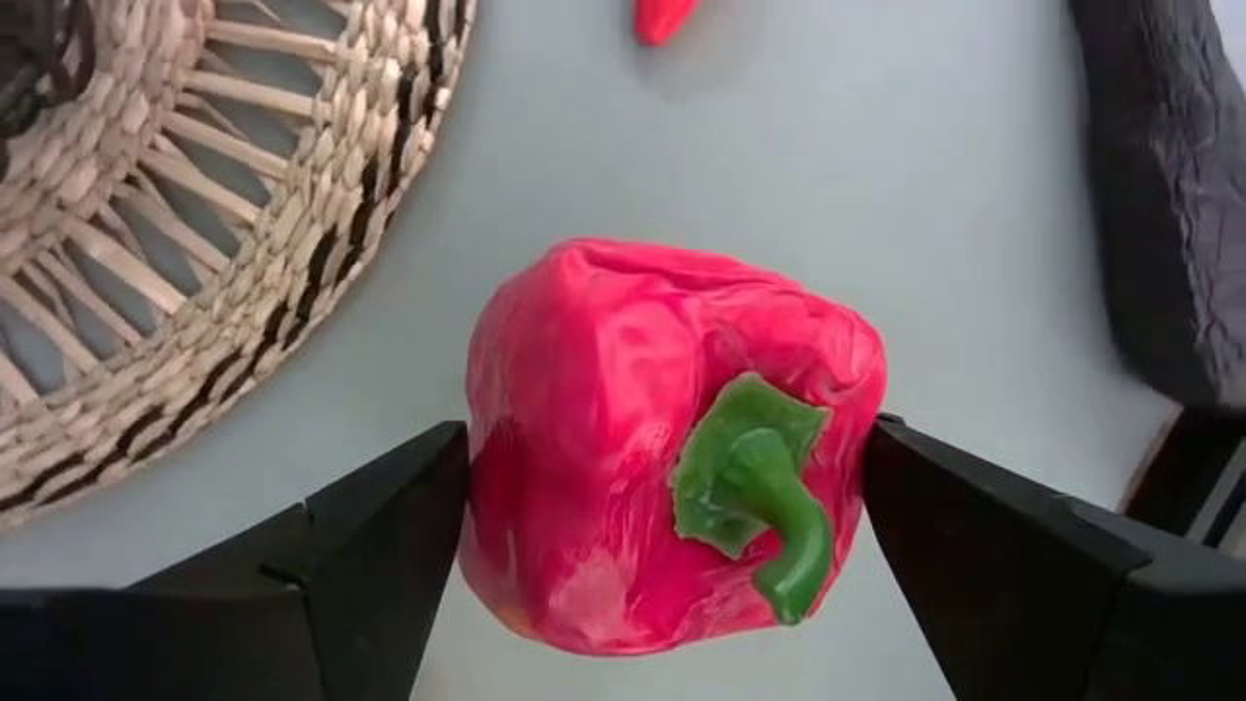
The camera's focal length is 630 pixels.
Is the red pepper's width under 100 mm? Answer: Yes.
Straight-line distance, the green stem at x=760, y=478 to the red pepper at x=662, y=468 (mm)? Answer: 14 mm.
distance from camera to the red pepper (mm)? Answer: 85 mm.
